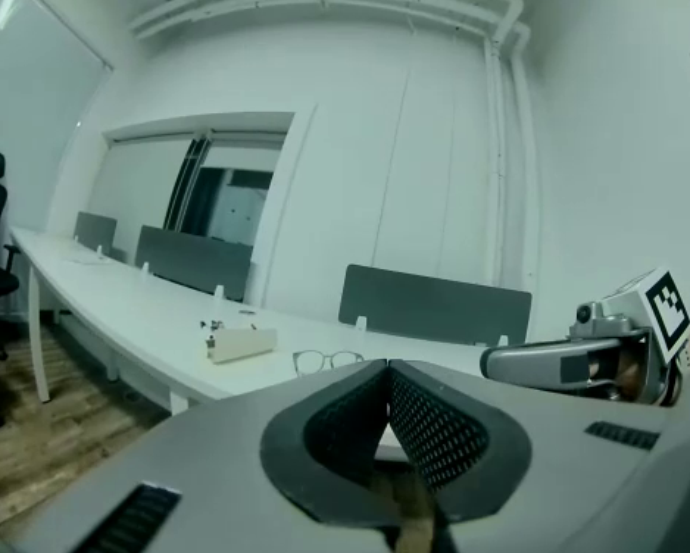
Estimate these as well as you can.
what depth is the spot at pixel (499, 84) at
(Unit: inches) 33.1
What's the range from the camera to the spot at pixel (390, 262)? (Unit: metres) 0.986
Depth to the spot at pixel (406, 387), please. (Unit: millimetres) 96
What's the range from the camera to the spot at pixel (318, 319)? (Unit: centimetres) 102.6
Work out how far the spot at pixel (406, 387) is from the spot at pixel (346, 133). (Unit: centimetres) 124.5
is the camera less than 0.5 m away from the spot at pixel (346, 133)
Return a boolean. false
